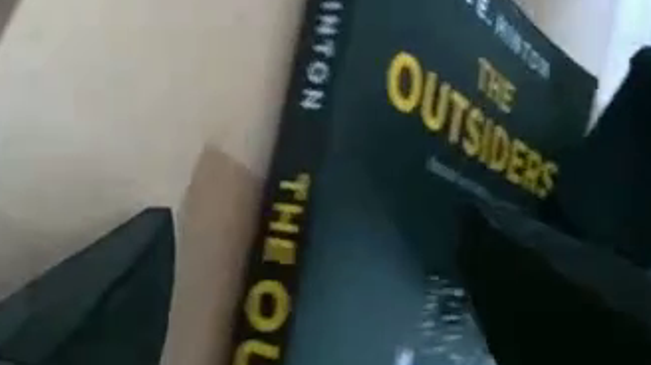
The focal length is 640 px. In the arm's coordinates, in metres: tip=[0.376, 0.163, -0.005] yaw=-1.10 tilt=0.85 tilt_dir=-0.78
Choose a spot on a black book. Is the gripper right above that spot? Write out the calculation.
Black book: pixel (437, 98)
Going straight down, the gripper lands at: (283, 230)
Error right in the image ≈ 0.044 m
Error up in the image ≈ 0.022 m
Image right, in the arm's axes = (cos(yaw), sin(yaw)) = (cos(-1.10), sin(-1.10)) = (0.454, -0.891)
Image up, in the arm's axes = (-sin(yaw), cos(yaw)) = (0.891, 0.454)
Move = error right × image right + error up × image up = 0.044 × (0.454, -0.891) + 0.022 × (0.891, 0.454) = (0.040, -0.029) m
Goal = tip + move = (0.376, 0.163) + (0.040, -0.029) = (0.416, 0.134) m
Length of the move = √(0.040² + (-0.029)²) = 0.049 m
Lined up (within 0.02 m)? 0.049 ≥ 0.02, so no
